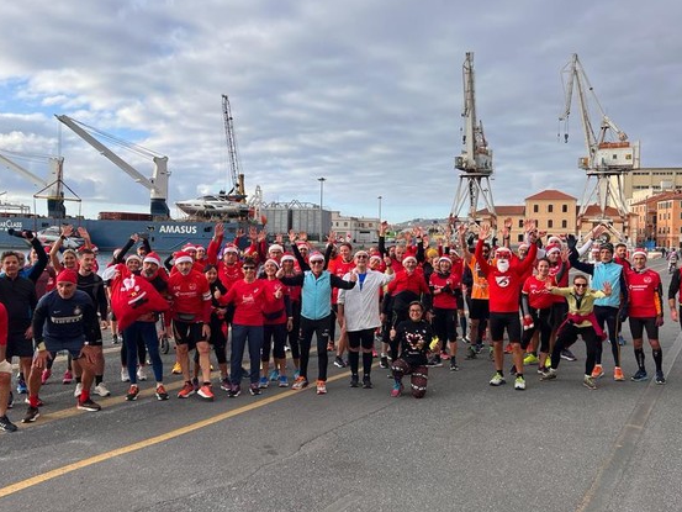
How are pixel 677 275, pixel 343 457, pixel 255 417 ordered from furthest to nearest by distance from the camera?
pixel 677 275 > pixel 255 417 > pixel 343 457

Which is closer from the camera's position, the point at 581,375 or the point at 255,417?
the point at 255,417

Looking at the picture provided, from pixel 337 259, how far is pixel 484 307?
8.88ft

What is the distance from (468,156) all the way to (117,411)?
76.4m

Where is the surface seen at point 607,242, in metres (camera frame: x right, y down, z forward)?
(4.27, -0.22, 8.72)

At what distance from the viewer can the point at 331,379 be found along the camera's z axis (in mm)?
7617

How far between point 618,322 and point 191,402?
5.89 m

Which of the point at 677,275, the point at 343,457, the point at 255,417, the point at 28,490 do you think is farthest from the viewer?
the point at 677,275

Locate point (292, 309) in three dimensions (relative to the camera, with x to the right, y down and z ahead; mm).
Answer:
(-758, 828, 8376)

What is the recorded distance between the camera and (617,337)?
7750 millimetres

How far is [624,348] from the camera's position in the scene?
1002 cm

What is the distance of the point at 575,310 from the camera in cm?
735

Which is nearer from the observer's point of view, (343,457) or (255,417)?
(343,457)

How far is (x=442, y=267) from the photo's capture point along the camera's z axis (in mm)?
8555

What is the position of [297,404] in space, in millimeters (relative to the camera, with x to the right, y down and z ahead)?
(-513, 1741, 6344)

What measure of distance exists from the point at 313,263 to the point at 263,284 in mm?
741

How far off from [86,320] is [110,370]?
6.82 feet

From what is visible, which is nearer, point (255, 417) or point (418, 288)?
point (255, 417)

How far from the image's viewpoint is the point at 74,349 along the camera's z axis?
602 cm

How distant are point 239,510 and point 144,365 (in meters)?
4.87

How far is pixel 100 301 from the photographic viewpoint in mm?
8461

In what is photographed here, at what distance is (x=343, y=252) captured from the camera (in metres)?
9.88

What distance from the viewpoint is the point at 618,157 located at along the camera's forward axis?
79.4 meters
